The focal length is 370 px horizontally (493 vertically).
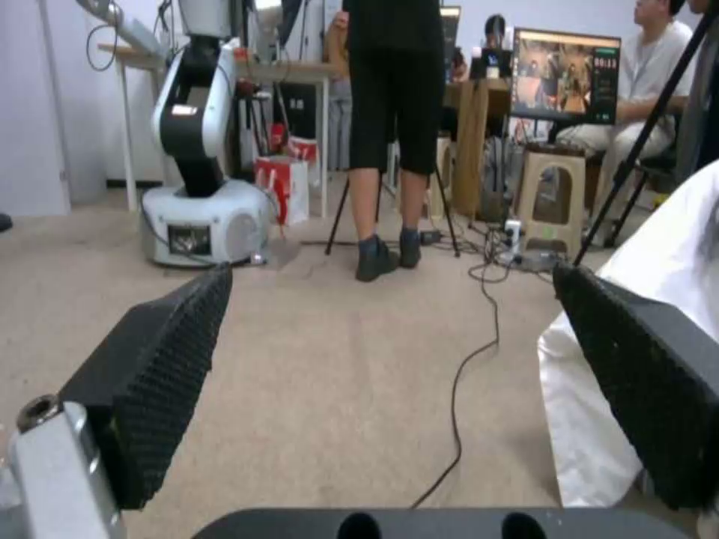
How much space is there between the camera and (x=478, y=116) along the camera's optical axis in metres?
2.663

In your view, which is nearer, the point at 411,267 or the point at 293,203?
the point at 411,267

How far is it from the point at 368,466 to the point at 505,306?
0.919 metres

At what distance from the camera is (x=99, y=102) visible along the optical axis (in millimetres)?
2375

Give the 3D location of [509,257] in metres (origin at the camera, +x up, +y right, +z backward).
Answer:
(0.044, 0.768, -1.908)

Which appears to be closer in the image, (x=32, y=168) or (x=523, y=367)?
(x=523, y=367)

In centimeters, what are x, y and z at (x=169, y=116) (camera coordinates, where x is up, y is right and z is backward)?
(44.8, -75.6, -142.8)

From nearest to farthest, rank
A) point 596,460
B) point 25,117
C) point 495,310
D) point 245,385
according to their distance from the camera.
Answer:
point 596,460
point 245,385
point 495,310
point 25,117

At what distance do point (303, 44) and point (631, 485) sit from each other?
3481 mm

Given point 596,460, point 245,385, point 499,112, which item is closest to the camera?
point 596,460

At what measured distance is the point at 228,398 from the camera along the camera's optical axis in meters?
0.947

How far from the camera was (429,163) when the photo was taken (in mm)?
1624

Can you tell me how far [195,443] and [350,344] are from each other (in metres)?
0.518

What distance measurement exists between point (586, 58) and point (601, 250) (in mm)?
838

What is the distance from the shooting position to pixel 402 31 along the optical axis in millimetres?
1436

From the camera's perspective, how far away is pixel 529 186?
77.56 inches

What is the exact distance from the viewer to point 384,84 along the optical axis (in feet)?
5.024

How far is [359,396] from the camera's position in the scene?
0.989m

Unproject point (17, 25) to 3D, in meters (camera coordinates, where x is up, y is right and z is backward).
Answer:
(0.900, -1.706, -1.805)

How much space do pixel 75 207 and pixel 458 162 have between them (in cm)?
264.4

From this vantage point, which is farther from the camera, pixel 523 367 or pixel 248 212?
pixel 248 212

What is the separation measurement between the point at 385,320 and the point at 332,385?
0.378 meters

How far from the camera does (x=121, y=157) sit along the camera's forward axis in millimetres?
2516
